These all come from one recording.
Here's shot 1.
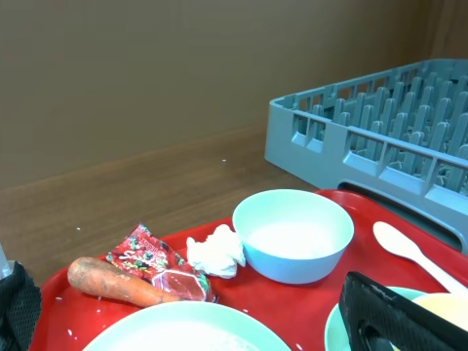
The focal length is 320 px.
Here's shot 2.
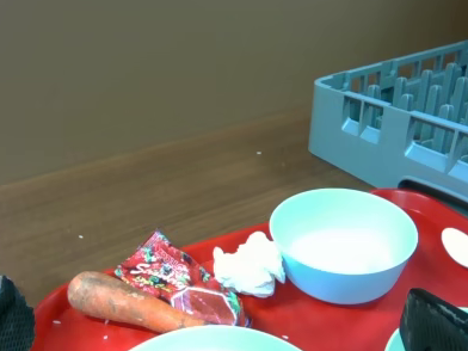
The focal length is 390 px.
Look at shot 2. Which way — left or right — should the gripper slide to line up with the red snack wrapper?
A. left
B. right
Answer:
A.
